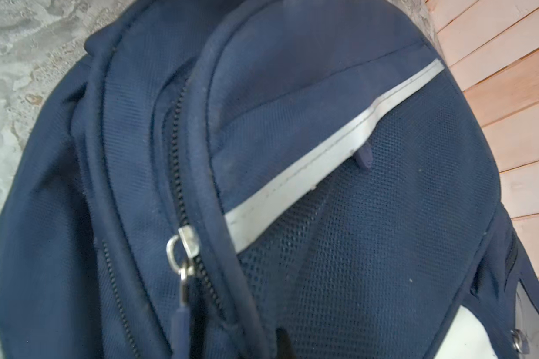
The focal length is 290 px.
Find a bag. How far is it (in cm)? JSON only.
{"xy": [298, 122], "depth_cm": 10.7}
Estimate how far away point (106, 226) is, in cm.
9.1
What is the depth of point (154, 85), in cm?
9.9
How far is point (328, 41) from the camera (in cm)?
13.9
